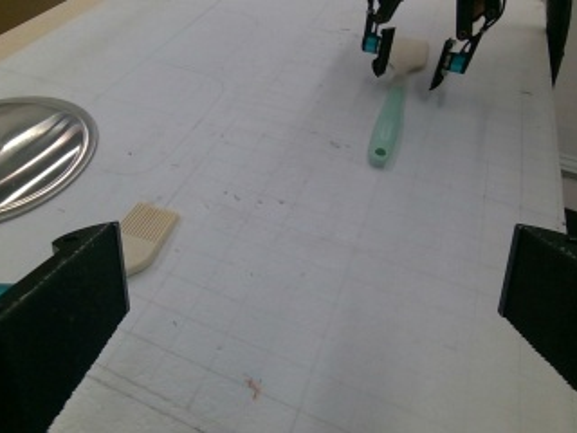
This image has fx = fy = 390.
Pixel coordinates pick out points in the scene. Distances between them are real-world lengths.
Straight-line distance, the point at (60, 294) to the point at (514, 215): 0.275 metres.
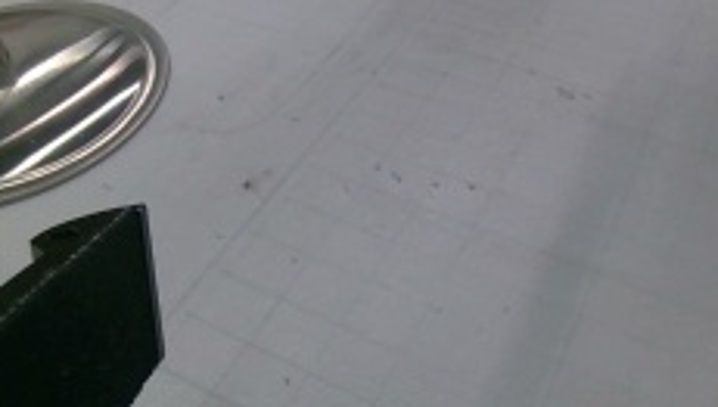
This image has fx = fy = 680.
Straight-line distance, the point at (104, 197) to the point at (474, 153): 0.149 metres.
